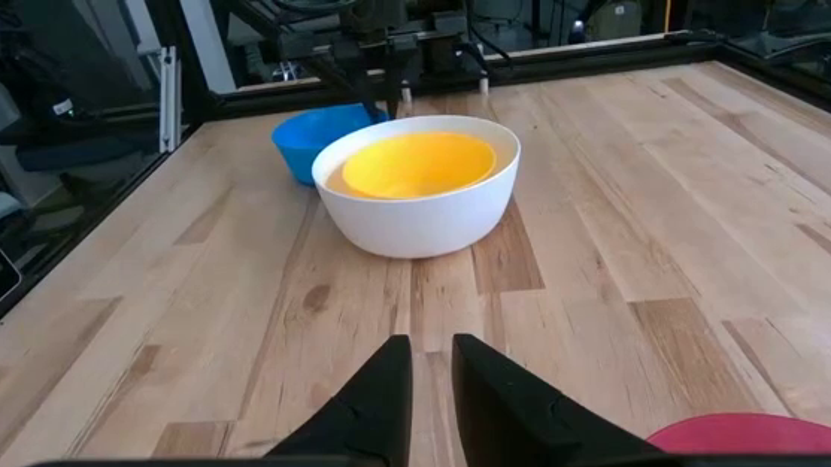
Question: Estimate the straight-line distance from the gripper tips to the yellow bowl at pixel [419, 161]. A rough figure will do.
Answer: About 33 cm.

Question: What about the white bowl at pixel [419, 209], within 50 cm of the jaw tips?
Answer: Yep.

